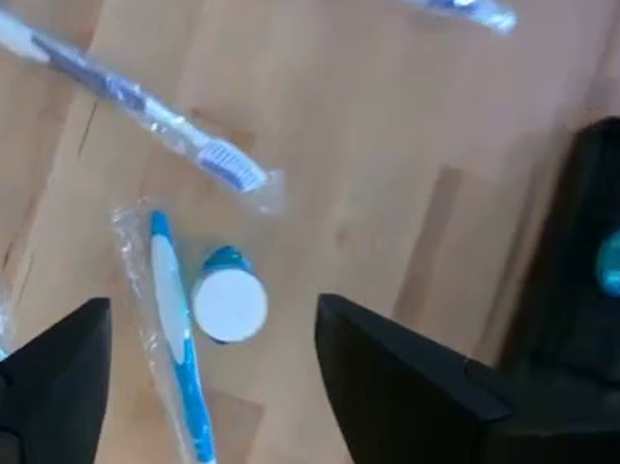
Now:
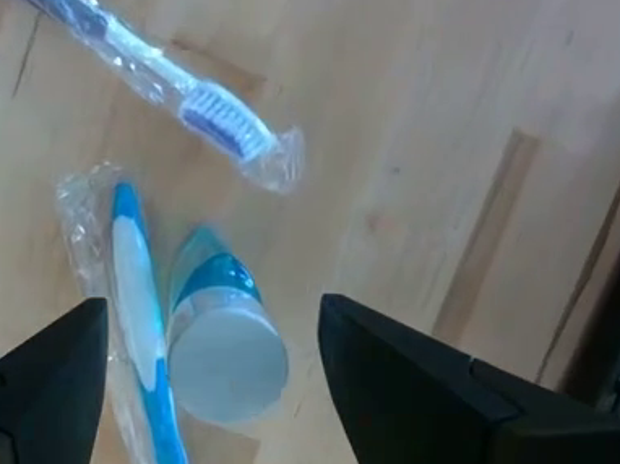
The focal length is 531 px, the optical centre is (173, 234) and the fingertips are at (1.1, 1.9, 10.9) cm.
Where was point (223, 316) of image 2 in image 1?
[223, 277]
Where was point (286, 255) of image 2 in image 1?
[279, 260]
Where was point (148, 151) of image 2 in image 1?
[176, 188]
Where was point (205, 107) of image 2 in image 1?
[215, 156]
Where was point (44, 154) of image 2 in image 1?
[102, 193]
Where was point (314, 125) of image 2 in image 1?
[294, 166]
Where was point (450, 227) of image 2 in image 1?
[399, 240]
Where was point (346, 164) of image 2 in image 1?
[319, 194]
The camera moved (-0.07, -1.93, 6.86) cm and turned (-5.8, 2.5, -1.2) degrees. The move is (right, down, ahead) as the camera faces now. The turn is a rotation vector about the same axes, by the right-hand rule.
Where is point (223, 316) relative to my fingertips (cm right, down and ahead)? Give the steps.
In image 1: (223, 277)
Lens distortion: small
With the camera's turn undone = (223, 277) rotated by (5.8, -2.5, 1.2) degrees = (199, 224)
Disparity in y = 224 - 316 = -92 px
Pixels from centre = 224 - 234 = -10 px
Depth = (focal length * move down - pixels from centre * move ahead) / disparity = (531 * (-1.93) - (-10) * 6.86) / (-92) = (-1024.83 - (-68.6)) / (-92) = -956.23 / (-92) = 10.4 cm
Right of the camera = (x - centre x) * depth / focal length = (223 - 173) * 10.4 / 531 = 1.0 cm
Down from the camera = (y - centre y) * depth / focal length = (316 - 234) * 10.4 / 531 = 1.6 cm
From the fingertips = (right, down, depth) - fingertips = (1.0, 1.6, 10.4) - (1.1, 1.9, 10.9) = (-0.1, -0.3, -0.5) cm
Would the fingertips close on that exact spot? yes
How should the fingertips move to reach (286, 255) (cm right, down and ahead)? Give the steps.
In image 1: (279, 260)
Lens distortion: small
With the camera's turn undone = (279, 260) rotated by (5.8, -2.5, 1.2) degrees = (255, 208)
Disparity in y = 208 - 255 = -47 px
Pixels from centre = 208 - 234 = -26 px
Depth = (focal length * move down - pixels from centre * move ahead) / disparity = (531 * (-1.93) - (-26) * 6.86) / (-47) = (-1024.83 - (-178.36)) / (-47) = -846.47 / (-47) = 18.0 cm
Right of the camera = (x - centre x) * depth / focal length = (286 - 173) * 18.0 / 531 = 3.8 cm
Down from the camera = (y - centre y) * depth / focal length = (255 - 234) * 18.0 / 531 = 0.7 cm
From the fingertips = (right, down, depth) - fingertips = (3.8, 0.7, 18.0) - (1.1, 1.9, 10.9) = (2.7, -1.2, 7.1) cm
Would the fingertips close on that exact spot? no
